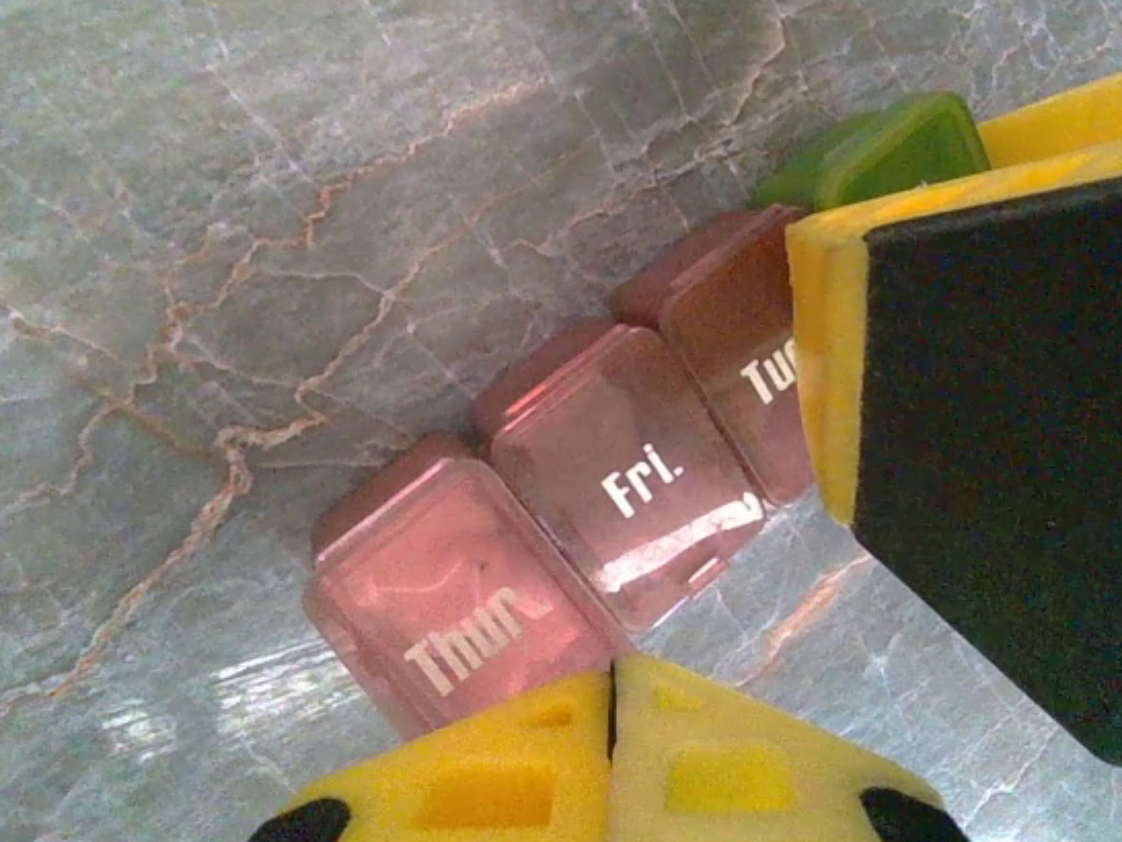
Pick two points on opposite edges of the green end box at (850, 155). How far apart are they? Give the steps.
True size ≈ 3.2 cm
Edge pixels: (767, 176), (977, 125)
Size in the image = √((977 − 767)² + (176 − 125)²) = 216 px
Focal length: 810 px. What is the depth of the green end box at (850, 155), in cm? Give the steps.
Distance = focal length × true size ÷ size in the image = 810 × 3.2 ÷ 216 = 12.0 cm
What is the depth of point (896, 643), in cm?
16.9
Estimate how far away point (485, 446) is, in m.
0.107
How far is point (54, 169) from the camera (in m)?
0.098
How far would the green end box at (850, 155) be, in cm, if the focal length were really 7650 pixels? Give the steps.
Distance = focal length × true size ÷ size in the image = 7650 × 3.2 ÷ 216 = 113.3 cm
